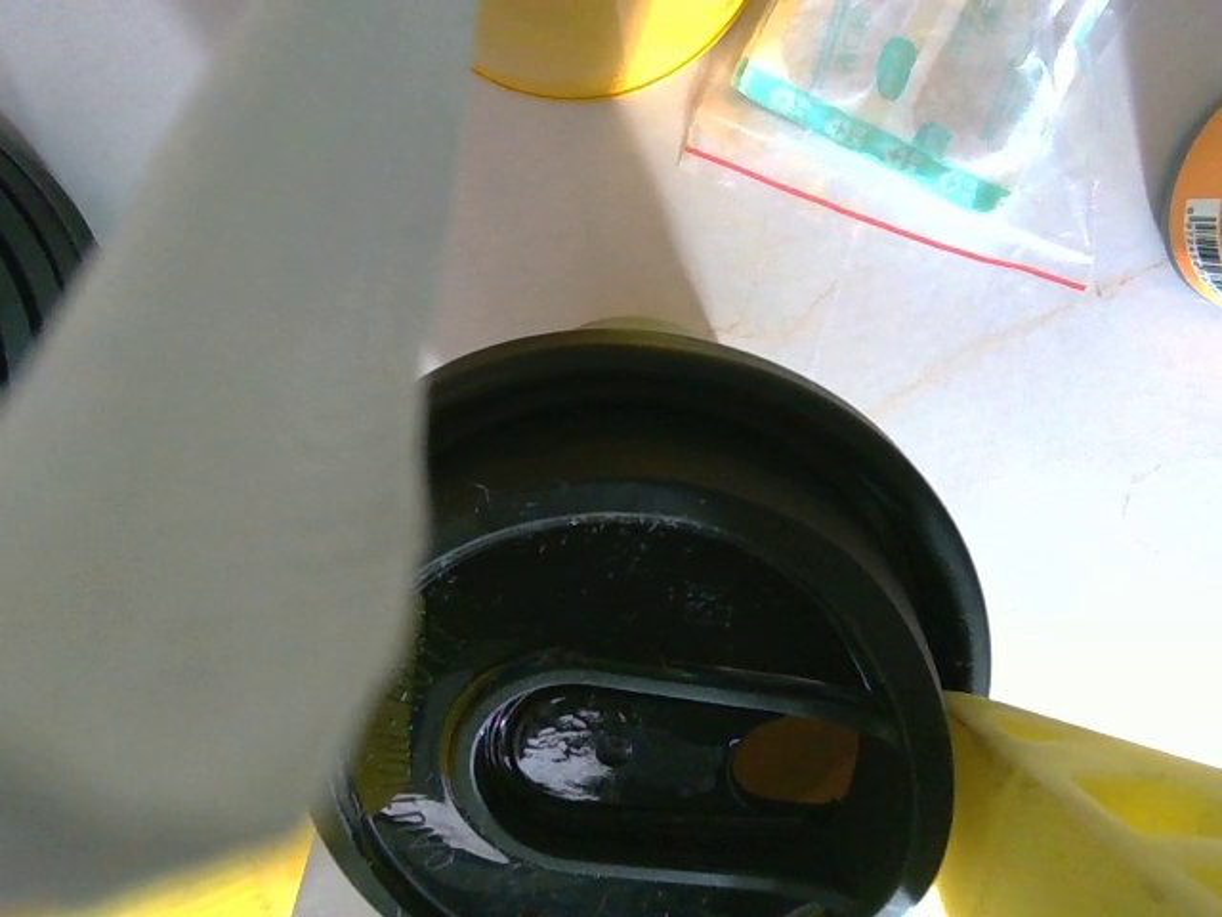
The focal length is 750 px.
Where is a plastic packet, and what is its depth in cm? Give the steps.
Position in the image: (905, 115)
Edges: (703, 87), (1064, 139)
Span in the image = √((1064 - 703)² + (139 - 87)²) = 365 px
Physical span ≈ 8.0 cm
Distance from the camera = focal length · physical span / span in the image = 750 · 8.0 / 365 = 16.4 cm
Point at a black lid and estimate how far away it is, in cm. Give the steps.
Position in the image: (690, 558)
Edges: (420, 597), (945, 726)
Span in the image = √((945 - 420)² + (726 - 597)²) = 541 px
Physical span ≈ 5.8 cm
Distance from the camera = focal length · physical span / span in the image = 750 · 5.8 / 541 = 8.0 cm
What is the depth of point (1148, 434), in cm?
18.9
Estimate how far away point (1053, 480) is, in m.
0.194
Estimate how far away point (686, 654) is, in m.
0.086
